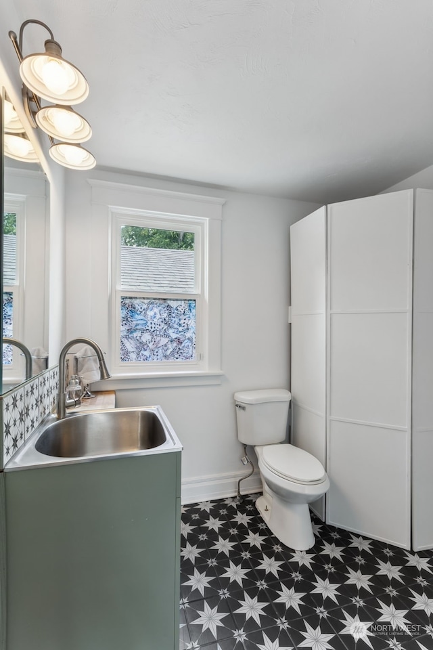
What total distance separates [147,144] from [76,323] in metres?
1.24

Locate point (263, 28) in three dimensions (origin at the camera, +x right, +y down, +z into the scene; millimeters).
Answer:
(175, -1101, 1129)

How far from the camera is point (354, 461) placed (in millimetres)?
2002

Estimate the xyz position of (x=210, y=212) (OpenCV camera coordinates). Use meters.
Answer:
(-0.05, -0.88, 2.39)

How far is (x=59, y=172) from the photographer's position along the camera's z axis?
73.0 inches

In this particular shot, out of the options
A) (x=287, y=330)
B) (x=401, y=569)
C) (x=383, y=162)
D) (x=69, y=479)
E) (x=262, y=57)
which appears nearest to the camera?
(x=69, y=479)

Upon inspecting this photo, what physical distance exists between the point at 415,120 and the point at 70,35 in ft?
5.55

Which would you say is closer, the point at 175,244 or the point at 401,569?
the point at 401,569

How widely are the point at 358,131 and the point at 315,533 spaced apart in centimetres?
248

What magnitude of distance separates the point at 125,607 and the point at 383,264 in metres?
2.11

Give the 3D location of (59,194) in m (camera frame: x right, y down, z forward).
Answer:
(-0.95, -0.79, 1.85)

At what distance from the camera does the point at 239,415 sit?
2.38 m

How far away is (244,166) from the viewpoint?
2.11 m

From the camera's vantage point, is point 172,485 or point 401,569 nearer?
point 172,485

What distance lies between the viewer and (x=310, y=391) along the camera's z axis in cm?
228

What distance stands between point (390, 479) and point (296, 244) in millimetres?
1780

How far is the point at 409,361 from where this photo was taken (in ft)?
6.02

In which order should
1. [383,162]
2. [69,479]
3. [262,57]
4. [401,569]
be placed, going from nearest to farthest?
[69,479] → [262,57] → [401,569] → [383,162]

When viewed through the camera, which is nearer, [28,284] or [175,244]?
[28,284]

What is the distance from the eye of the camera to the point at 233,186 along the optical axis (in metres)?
2.40

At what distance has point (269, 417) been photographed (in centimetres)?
233

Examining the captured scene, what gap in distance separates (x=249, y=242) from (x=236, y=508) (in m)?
2.07

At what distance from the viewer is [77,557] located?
3.33 ft
